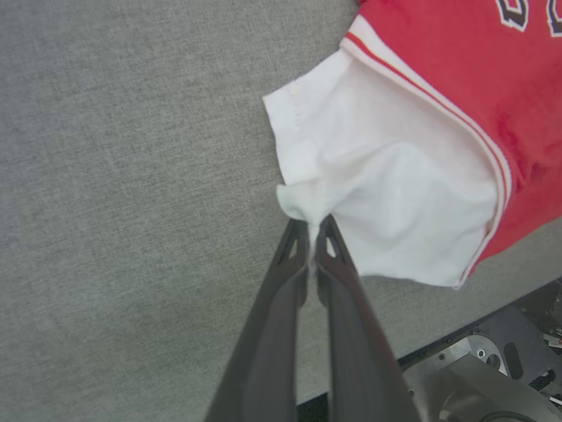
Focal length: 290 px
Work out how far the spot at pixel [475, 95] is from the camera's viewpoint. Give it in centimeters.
13.7 centimeters
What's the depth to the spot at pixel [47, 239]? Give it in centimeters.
12.0 centimeters
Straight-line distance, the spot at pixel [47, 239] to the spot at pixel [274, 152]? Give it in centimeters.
10.1 centimeters
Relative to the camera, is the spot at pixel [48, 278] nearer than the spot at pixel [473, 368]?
yep
